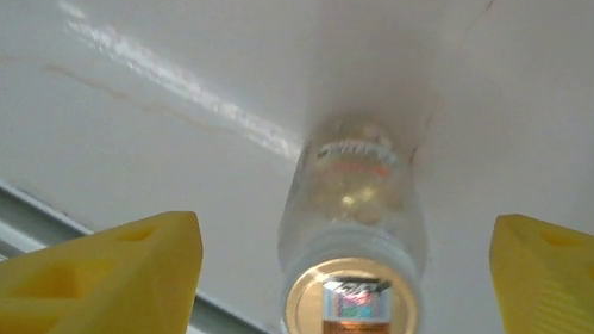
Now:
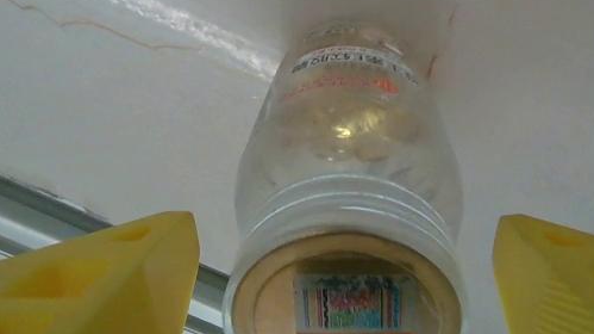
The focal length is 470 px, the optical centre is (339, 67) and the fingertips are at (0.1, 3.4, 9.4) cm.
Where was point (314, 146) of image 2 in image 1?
[331, 211]
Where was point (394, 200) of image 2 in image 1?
[382, 245]
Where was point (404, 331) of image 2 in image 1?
[386, 321]
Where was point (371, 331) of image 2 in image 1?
[367, 320]
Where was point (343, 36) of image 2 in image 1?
[351, 131]
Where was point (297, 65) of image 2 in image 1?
[320, 152]
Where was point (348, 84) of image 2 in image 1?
[354, 168]
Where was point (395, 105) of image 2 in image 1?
[385, 184]
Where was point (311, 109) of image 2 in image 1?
[330, 184]
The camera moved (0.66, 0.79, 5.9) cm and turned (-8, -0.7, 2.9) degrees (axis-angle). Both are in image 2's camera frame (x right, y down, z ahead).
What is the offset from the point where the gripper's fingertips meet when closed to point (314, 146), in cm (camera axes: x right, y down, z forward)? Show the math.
Same point in image 1: (331, 211)
Lens distortion: small
Without the rotation = (331, 211) rotated by (8, 0.7, -2.9) degrees = (342, 142)
Disparity in x = 342 - 314 = 28 px
Pixels from centre = 342 - 339 = 3 px
Depth = (focal length * move right - pixels from centre * move ahead) / disparity = (470 * 0.66 - 3 * 5.9) / 28 = (310.2 - 17.7) / 28 = 292.5 / 28 = 10.4 cm
Right of the camera = (x - centre x) * depth / focal length = (314 - 339) * 10.4 / 470 = -0.6 cm
Down from the camera = (y - centre y) * depth / focal length = (146 - 67) * 10.4 / 470 = 1.7 cm
Offset = (right, down, depth) - fingertips = (-0.6, 1.7, 10.4) - (0.1, 3.4, 9.4) = (-0.7, -1.7, 1.0) cm
Between the fingers? no
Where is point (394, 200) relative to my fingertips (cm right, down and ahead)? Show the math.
Same point in image 1: (382, 245)
Lens distortion: small
Without the rotation = (382, 245) rotated by (8, 0.7, -2.9) degrees = (393, 171)
Disparity in y = 171 - 200 = -29 px
Pixels from centre = 171 - 67 = 104 px
Depth = (focal length * move down - pixels from centre * move ahead) / disparity = (470 * 0.79 - 104 * 5.9) / (-29) = (371.3 - 613.6) / (-29) = -242.3 / (-29) = 8.4 cm
Right of the camera = (x - centre x) * depth / focal length = (394 - 339) * 8.4 / 470 = 1.0 cm
Down from the camera = (y - centre y) * depth / focal length = (200 - 67) * 8.4 / 470 = 2.4 cm
Offset = (right, down, depth) - fingertips = (1.0, 2.4, 8.4) - (0.1, 3.4, 9.4) = (0.9, -1.0, -1.0) cm
Between the fingers? maybe
